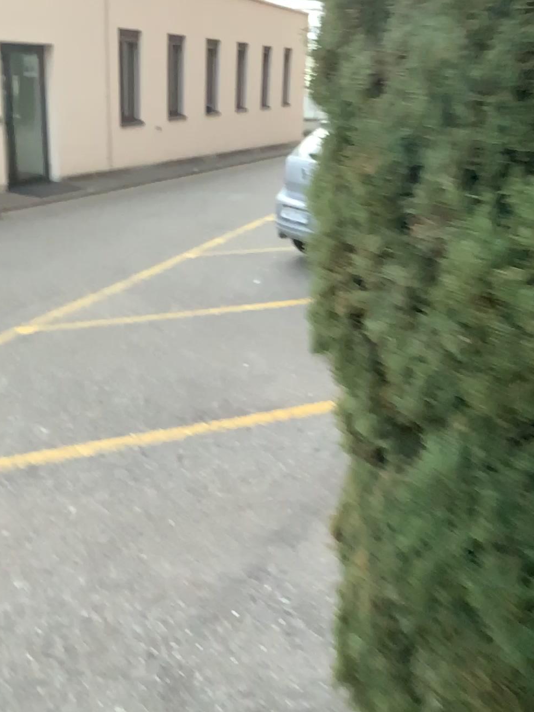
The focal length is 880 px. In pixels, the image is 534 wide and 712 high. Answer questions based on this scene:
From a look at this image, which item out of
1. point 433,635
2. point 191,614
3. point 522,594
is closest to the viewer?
point 522,594

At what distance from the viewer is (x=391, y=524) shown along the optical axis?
3.99ft

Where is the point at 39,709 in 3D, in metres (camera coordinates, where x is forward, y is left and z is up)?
(2.23, 0.59, -0.92)

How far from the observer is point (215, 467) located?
3.82 meters

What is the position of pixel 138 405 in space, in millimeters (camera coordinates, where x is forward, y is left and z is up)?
(4529, 670, -259)

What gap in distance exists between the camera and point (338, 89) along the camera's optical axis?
1.25 metres

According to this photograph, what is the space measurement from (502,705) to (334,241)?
0.66 meters

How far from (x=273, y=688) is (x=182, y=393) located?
2517 millimetres

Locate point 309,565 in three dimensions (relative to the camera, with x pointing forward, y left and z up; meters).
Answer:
(3.00, -0.15, -0.73)

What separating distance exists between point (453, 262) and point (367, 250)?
0.21 metres

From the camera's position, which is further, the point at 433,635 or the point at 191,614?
the point at 191,614

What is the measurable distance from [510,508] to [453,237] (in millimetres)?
345

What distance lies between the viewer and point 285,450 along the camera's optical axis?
403 cm

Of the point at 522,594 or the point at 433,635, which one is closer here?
the point at 522,594

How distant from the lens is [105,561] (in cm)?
301

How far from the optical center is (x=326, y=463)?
154 inches

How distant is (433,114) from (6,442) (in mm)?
3422

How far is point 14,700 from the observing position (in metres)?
2.26

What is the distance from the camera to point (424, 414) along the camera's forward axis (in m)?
1.16

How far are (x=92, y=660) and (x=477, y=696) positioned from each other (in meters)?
1.58

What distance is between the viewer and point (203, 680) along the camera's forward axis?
237 centimetres

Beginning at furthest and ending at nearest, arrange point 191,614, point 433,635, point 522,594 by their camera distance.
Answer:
point 191,614 > point 433,635 > point 522,594
